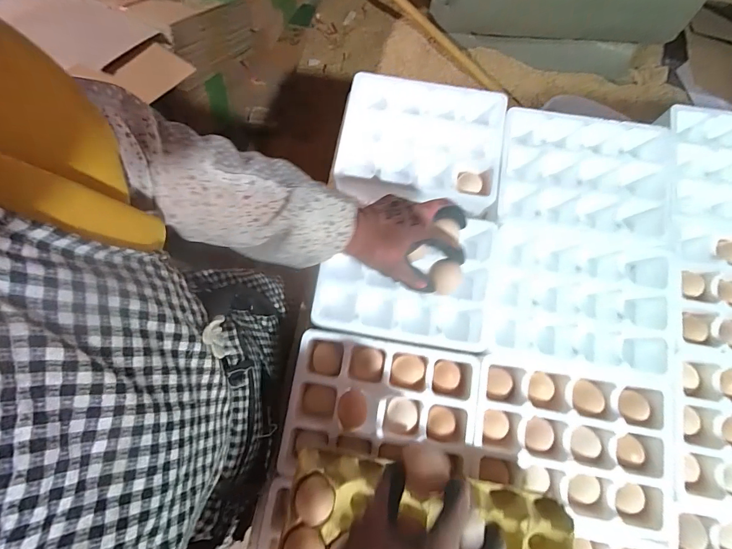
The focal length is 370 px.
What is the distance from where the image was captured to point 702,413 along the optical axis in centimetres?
49.6

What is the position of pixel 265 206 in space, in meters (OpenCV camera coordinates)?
(-0.096, -0.065, 0.357)

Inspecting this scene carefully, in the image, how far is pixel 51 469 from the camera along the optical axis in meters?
0.165

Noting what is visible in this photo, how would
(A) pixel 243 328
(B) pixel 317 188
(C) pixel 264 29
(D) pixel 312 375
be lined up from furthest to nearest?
1. (C) pixel 264 29
2. (D) pixel 312 375
3. (A) pixel 243 328
4. (B) pixel 317 188

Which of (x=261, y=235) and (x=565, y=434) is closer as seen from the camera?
(x=261, y=235)

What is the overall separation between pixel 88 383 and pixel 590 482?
0.563m

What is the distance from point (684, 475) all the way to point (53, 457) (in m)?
0.651

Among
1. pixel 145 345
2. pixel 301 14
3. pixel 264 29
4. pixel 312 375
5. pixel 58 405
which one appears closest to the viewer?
pixel 58 405

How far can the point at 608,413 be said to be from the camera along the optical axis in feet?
1.591

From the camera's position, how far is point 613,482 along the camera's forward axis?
18.25 inches

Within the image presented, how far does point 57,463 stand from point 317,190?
266 millimetres

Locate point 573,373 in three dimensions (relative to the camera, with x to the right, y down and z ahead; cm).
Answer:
(27.4, 13.1, 49.5)

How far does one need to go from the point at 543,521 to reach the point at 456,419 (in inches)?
5.64

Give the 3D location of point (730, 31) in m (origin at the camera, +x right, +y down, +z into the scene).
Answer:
(1.383, -0.924, 1.421)

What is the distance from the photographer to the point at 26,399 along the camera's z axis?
6.32 inches

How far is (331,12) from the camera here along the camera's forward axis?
4.954 ft

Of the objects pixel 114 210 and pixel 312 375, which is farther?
pixel 312 375

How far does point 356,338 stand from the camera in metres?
0.507

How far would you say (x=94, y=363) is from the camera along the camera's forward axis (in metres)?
0.187

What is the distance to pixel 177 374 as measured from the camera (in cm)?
24.6

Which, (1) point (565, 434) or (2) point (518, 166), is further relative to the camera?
(2) point (518, 166)

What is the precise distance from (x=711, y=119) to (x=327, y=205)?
2.109 feet

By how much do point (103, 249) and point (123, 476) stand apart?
12.6 centimetres
